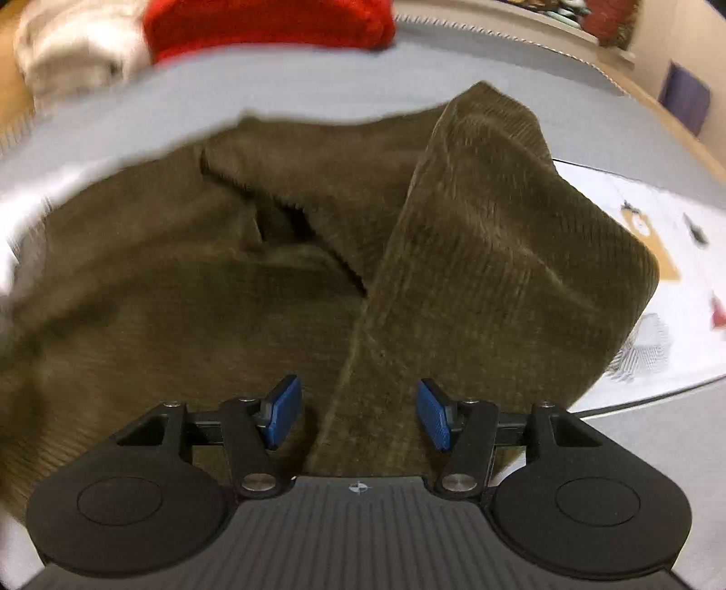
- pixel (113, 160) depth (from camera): 37.8 centimeters.
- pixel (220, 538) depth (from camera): 4.1 centimeters.
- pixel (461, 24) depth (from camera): 86.5 centimeters.
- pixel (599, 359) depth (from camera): 16.9 centimeters.
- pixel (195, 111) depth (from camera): 44.1 centimeters.
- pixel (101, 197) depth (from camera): 30.0 centimeters.
